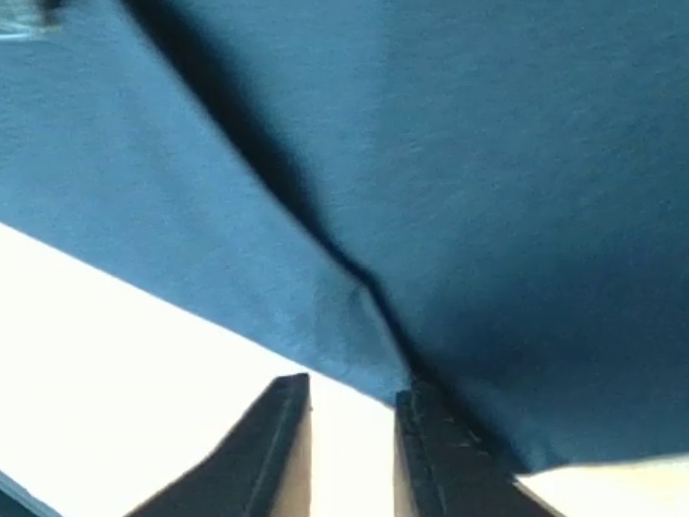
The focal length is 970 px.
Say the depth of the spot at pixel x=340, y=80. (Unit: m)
approx. 0.130 metres

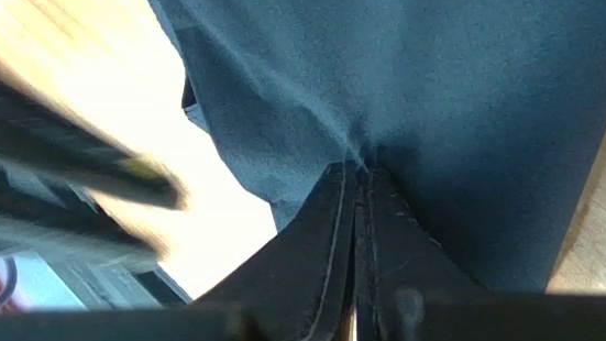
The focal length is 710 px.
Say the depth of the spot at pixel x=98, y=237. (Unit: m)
approx. 0.133 metres

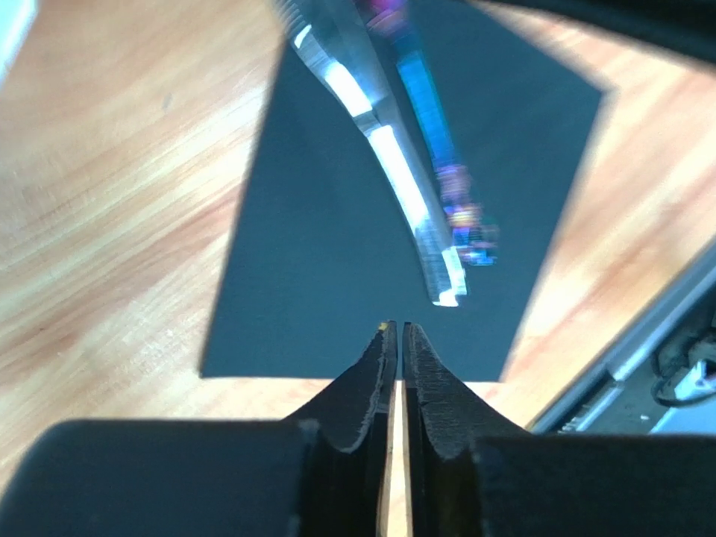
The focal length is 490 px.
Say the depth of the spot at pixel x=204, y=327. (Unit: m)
approx. 0.215 metres

